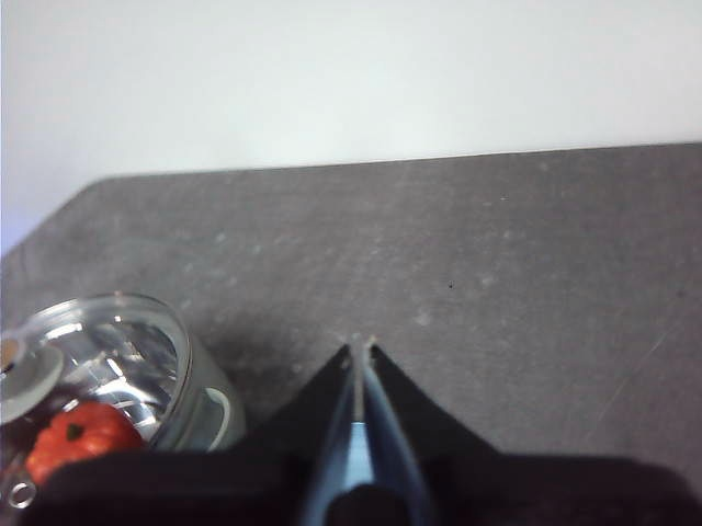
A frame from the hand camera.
### What translation of the gripper, in its own frame, lands the fingertips on the orange pumpkin near (82,433)? No need to be exact.
Left 0.21 m; down 0.19 m; forward 0.20 m.

